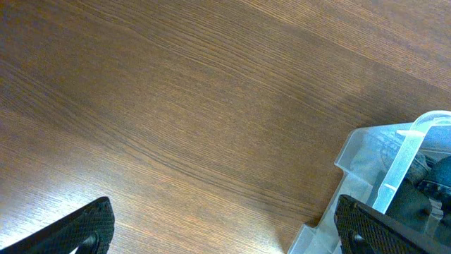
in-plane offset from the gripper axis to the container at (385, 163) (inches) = 6.6 right, 2.6 down
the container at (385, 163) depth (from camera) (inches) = 9.4
